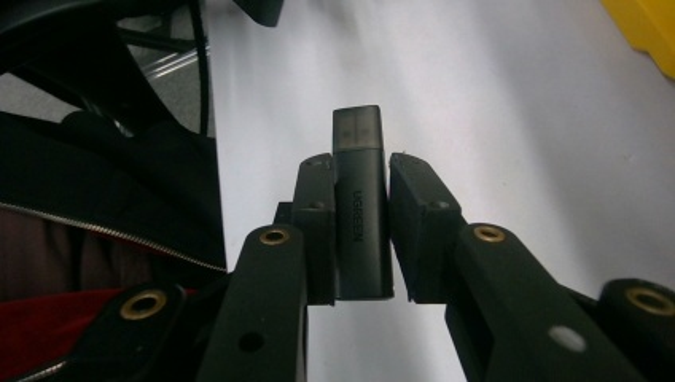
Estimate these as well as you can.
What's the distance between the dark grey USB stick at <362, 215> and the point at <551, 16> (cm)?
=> roughly 22.2 centimetres
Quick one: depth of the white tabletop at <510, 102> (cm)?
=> I'd estimate 21.3 centimetres.
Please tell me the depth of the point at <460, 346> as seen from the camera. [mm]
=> Roughly 73 millimetres from the viewpoint.
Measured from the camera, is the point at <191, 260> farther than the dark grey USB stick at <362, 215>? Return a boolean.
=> True
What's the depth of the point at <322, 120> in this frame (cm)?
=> The point at <322, 120> sits about 25.2 centimetres away.
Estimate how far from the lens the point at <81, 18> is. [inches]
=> Looks like 11.0 inches.
